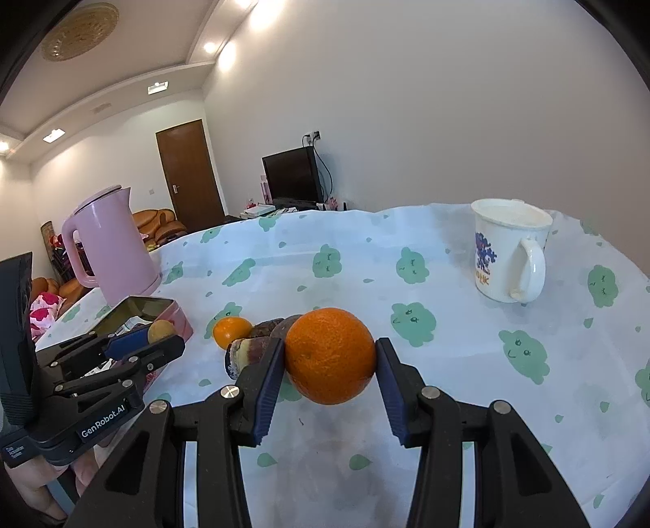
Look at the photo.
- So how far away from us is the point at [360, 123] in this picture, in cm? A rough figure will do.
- 133 centimeters
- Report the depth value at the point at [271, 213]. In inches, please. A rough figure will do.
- 85 inches
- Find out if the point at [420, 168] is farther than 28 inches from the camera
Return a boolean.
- True
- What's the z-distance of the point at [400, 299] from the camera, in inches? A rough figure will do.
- 11 inches
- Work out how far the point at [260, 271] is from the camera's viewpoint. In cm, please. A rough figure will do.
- 38 centimeters
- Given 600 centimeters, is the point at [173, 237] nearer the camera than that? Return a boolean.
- True
